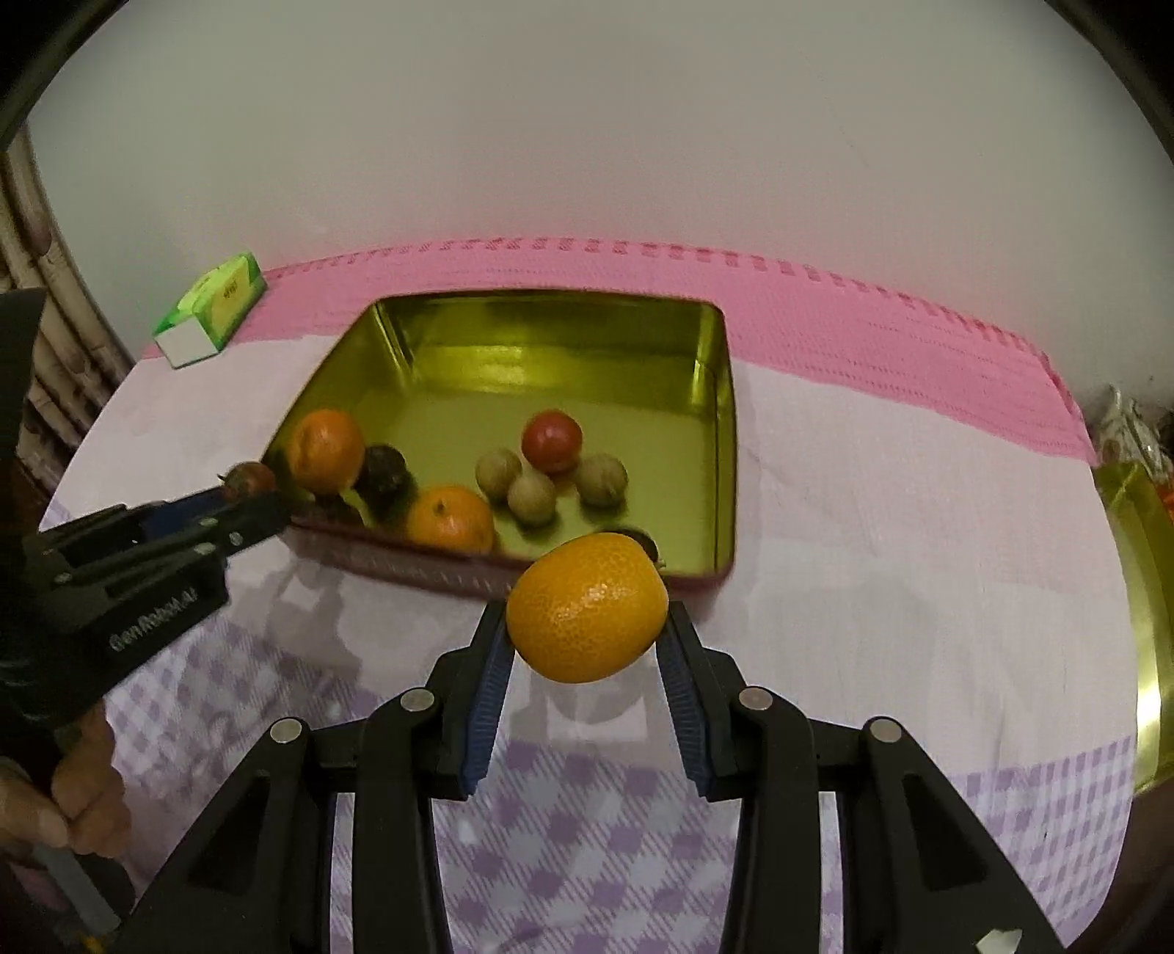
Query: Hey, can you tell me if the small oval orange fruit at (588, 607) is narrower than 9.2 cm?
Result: Yep.
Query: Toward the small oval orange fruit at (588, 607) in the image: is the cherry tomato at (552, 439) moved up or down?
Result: Down.
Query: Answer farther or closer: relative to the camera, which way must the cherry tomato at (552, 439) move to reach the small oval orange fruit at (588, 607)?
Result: Closer.
